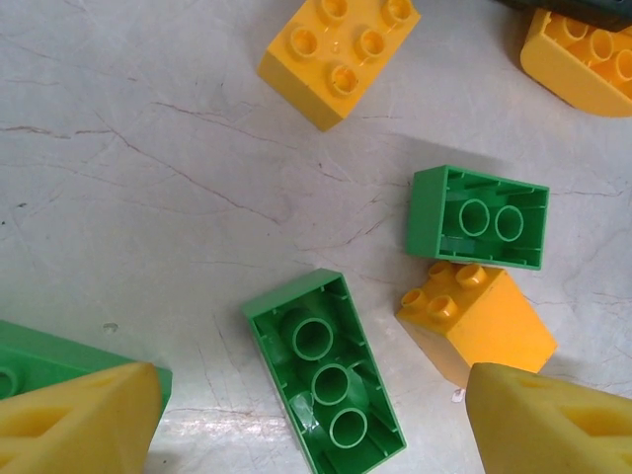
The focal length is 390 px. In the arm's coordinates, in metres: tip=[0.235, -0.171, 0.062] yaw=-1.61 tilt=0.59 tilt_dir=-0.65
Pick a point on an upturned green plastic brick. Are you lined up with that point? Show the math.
Upturned green plastic brick: at (326, 369)
Where the gripper would land: (273, 348)
Gap right in the image: about 0.015 m
Gap up in the image: about -0.006 m
Image right, in the arm's axes = (cos(yaw), sin(yaw)) = (cos(-1.61), sin(-1.61)) = (-0.039, -0.999)
Image up, in the arm's axes = (-sin(yaw), cos(yaw)) = (0.999, -0.039)
Move = gap right * image right + gap up * image up = 0.015 * (-0.039, -0.999) + (-0.006) * (0.999, -0.039) = (-0.007, -0.015) m
New position = tip + move = (0.235, -0.171) + (-0.007, -0.015) = (0.228, -0.186) m
Distance to move = sqrt((-0.007)^2 + (-0.015)^2) = 0.017 m
Lined up (within 0.02 m)? 0.017 < 0.02, so yes
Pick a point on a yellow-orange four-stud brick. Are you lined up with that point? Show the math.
Yellow-orange four-stud brick: at (340, 58)
Where the gripper would land: (273, 348)
Gap right in the image: about 0.018 m
Gap up in the image: about 0.093 m
Image right, in the arm's axes = (cos(yaw), sin(yaw)) = (cos(-1.61), sin(-1.61)) = (-0.039, -0.999)
Image up, in the arm's axes = (-sin(yaw), cos(yaw)) = (0.999, -0.039)
Move = gap right * image right + gap up * image up = 0.018 * (-0.039, -0.999) + 0.093 * (0.999, -0.039) = (0.092, -0.022) m
New position = tip + move = (0.235, -0.171) + (0.092, -0.022) = (0.327, -0.193) m
Distance to move = sqrt(0.092^2 + (-0.022)^2) = 0.095 m
Lined up (within 0.02 m)? 0.095 >= 0.02, so no
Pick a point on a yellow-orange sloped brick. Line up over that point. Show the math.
Yellow-orange sloped brick: at (479, 326)
Where the gripper would land: (273, 348)
Gap right in the image: about 0.062 m
Gap up in the image: about 0.006 m
Image right, in the arm's axes = (cos(yaw), sin(yaw)) = (cos(-1.61), sin(-1.61)) = (-0.039, -0.999)
Image up, in the arm's axes = (-sin(yaw), cos(yaw)) = (0.999, -0.039)
Move = gap right * image right + gap up * image up = 0.062 * (-0.039, -0.999) + 0.006 * (0.999, -0.039) = (0.004, -0.062) m
New position = tip + move = (0.235, -0.171) + (0.004, -0.062) = (0.239, -0.233) m
Distance to move = sqrt(0.004^2 + (-0.062)^2) = 0.062 m
Lined up before moving (within 0.02 m)? 0.062 >= 0.02, so no
